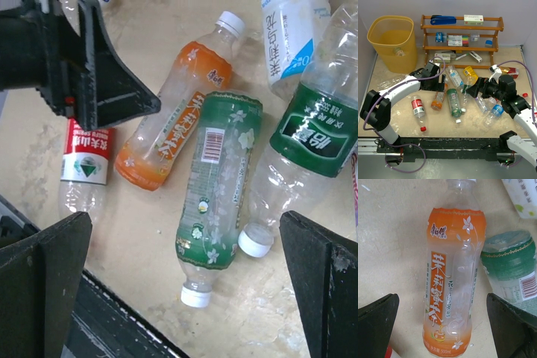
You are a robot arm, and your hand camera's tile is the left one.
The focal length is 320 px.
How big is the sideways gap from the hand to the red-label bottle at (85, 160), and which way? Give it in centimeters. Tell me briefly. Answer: About 13.7 centimetres to the left, I think.
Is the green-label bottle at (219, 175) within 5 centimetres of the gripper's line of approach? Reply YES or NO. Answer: NO
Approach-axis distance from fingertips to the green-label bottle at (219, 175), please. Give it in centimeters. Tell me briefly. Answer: Around 11.9 centimetres forward.
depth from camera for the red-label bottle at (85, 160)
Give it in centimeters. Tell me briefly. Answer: About 43.7 centimetres.
